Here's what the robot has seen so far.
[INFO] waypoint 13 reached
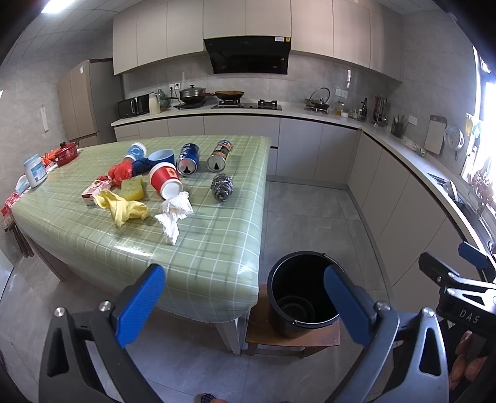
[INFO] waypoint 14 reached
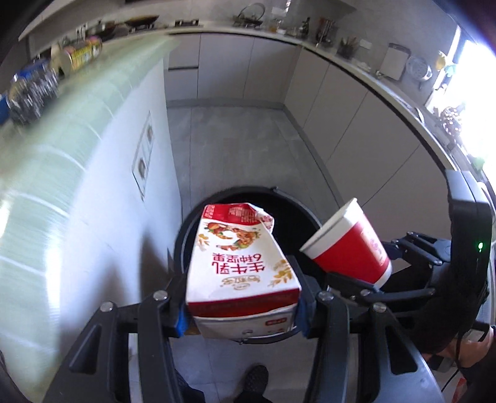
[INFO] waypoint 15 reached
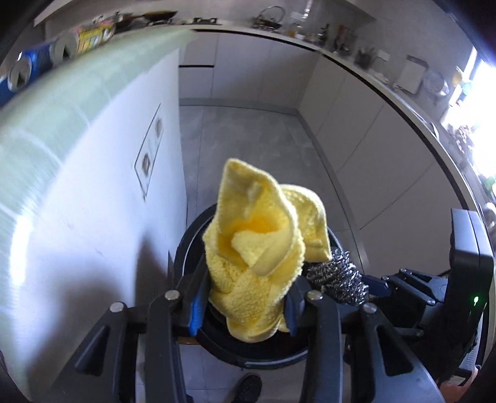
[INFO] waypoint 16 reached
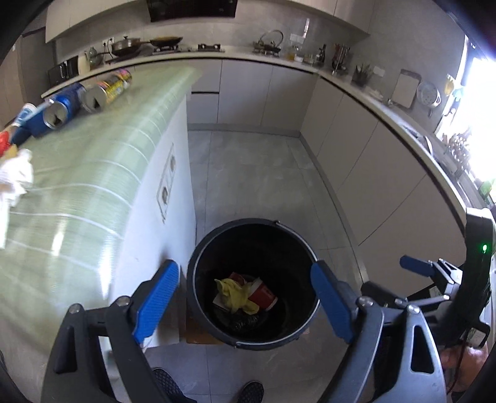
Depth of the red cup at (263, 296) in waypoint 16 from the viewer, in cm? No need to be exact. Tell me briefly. About 45 centimeters.
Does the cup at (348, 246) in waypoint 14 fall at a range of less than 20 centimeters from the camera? yes
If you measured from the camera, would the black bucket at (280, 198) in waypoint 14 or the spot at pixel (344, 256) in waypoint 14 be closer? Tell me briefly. The spot at pixel (344, 256) in waypoint 14, it seems.
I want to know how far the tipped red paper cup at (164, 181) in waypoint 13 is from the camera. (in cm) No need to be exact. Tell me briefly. That's 38 centimeters.
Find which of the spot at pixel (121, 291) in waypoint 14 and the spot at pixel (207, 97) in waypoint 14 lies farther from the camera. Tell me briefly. The spot at pixel (207, 97) in waypoint 14 lies farther out.
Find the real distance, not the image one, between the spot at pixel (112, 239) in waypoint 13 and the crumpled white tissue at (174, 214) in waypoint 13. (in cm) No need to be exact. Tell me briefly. ~14 centimeters
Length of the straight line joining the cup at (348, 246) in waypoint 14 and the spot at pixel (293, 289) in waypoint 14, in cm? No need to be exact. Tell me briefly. It's about 8 centimeters.
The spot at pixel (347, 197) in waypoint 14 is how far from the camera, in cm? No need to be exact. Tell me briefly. About 106 centimeters.
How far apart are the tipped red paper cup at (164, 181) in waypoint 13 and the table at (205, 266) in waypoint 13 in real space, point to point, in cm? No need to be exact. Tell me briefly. It's about 21 centimeters.
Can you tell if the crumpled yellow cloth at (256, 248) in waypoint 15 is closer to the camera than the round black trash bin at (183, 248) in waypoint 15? yes
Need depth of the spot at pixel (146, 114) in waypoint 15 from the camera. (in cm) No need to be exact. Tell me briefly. 25 centimeters from the camera.
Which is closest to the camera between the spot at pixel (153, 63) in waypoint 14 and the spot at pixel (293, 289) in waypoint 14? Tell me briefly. The spot at pixel (293, 289) in waypoint 14, it seems.
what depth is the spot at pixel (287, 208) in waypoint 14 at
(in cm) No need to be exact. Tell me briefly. 31 centimeters.
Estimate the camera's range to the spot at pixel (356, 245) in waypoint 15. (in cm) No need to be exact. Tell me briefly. Roughly 101 centimeters from the viewpoint.
